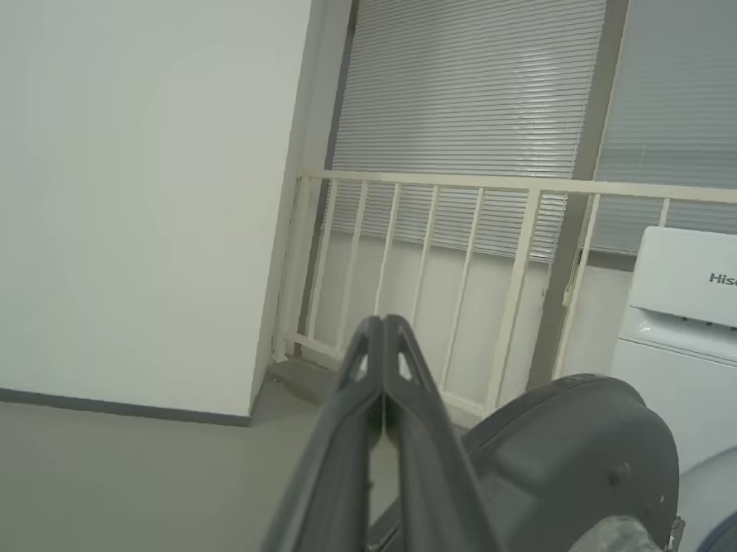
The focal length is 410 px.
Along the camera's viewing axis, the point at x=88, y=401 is 143.1 centimetres out.
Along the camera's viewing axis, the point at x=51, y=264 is 137.8 centimetres out.
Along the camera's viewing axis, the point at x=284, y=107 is 146.9 centimetres out.
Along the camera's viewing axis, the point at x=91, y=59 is 132.3 centimetres out.
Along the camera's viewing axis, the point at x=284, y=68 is 145.4 centimetres out.
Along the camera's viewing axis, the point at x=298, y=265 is 187.0 centimetres out.
